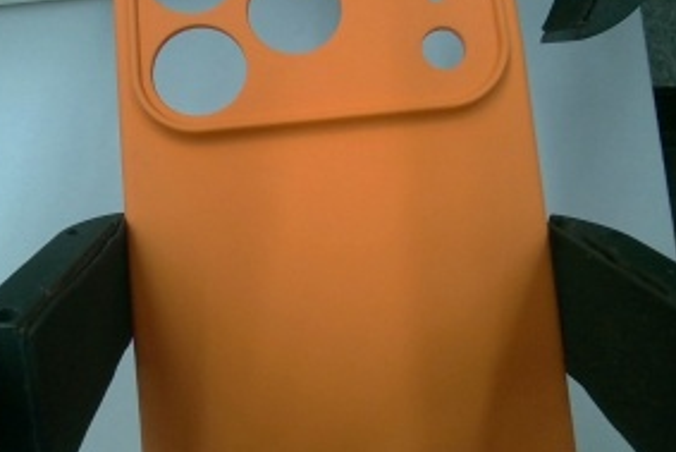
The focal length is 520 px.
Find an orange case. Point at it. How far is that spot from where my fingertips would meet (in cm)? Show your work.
Where the fingertips would meet: at (323, 247), depth ≈ 11.4 cm
Orange case: at (347, 336), depth ≈ 8.3 cm
Ahead = object depth - fingertip depth = 8.3 - 11.4 = -3.1 cm
Right of the fingertips ≈ 0.1 cm
Down from the fingertips ≈ 1.2 cm
Distance = sqrt(ahead^2 + right^2 + down^2) = sqrt((-3.1)^2 + 0.1^2 + 1.2^2) = 3.3 cm
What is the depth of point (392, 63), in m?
0.086
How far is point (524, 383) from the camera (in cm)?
8.2
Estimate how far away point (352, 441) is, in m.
0.081
